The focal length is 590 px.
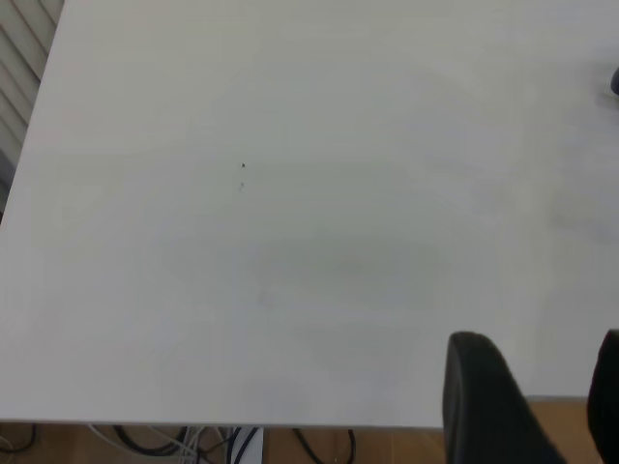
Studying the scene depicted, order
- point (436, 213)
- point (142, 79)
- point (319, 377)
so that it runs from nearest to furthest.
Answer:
point (319, 377) → point (436, 213) → point (142, 79)

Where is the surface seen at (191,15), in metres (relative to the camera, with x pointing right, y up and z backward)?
(-0.140, 0.250, -0.666)

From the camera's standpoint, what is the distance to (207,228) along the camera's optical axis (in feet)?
1.79

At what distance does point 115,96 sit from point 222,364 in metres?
0.32

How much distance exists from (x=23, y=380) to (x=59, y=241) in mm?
128

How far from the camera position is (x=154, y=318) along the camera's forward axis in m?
0.51

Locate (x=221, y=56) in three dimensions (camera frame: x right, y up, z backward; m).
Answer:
(-0.102, 0.196, -0.636)

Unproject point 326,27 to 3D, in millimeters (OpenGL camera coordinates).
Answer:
(11, 230, -644)

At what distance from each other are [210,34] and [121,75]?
0.347 ft

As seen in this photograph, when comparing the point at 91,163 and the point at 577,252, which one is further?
the point at 91,163

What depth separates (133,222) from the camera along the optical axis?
0.55m

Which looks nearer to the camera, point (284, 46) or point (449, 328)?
point (449, 328)

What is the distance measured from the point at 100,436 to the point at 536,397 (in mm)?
1283

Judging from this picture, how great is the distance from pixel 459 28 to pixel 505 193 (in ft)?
0.67

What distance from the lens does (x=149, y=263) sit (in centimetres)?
53.5

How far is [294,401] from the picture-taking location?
471 millimetres

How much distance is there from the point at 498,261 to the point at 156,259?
11.89 inches

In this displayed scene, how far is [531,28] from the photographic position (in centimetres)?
62.3

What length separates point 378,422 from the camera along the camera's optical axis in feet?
1.51

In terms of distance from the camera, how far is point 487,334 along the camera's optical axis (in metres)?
0.48

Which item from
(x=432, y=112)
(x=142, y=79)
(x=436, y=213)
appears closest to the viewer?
(x=436, y=213)

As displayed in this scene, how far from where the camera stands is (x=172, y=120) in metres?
0.60

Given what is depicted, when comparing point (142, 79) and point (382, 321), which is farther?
point (142, 79)
